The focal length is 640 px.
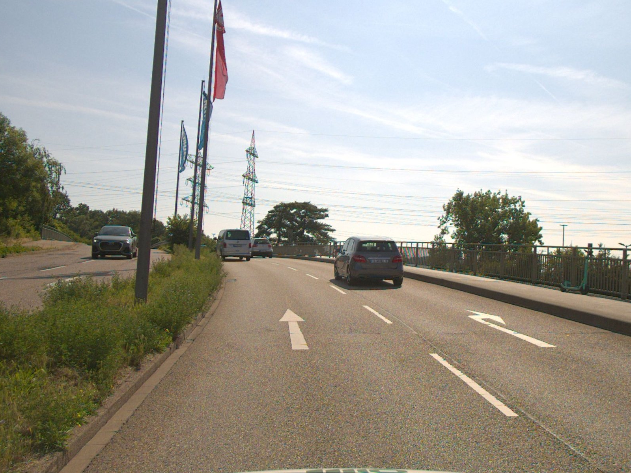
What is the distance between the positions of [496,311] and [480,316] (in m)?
0.92

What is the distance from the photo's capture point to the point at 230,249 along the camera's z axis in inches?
1546

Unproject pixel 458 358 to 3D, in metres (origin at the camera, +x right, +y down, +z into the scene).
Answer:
(1.85, 1.50, 8.20)

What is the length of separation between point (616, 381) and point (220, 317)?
730 cm

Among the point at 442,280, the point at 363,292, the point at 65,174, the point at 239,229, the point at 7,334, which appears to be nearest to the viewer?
the point at 7,334

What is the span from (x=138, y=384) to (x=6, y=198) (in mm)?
39624

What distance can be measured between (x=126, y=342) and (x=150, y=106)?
229 inches

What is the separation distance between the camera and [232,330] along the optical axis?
10532mm

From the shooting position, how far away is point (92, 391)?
5588 mm

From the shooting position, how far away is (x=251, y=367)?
299 inches

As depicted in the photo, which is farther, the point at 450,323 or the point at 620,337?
the point at 450,323

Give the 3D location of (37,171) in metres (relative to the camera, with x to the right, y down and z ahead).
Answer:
(-18.00, -4.01, 41.45)

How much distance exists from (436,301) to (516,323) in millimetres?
3749

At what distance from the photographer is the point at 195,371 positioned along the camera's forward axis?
7.26m

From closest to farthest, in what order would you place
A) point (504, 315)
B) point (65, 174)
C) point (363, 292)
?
point (504, 315), point (363, 292), point (65, 174)

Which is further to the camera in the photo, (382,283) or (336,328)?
(382,283)

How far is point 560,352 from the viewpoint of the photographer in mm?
8594

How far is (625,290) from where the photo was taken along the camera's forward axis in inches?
620

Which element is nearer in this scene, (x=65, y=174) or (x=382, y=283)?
(x=382, y=283)

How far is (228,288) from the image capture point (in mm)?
18617

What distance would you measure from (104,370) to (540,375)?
185 inches

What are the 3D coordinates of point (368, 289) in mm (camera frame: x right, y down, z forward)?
(1575, 1500, 18686)

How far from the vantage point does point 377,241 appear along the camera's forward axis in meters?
19.7
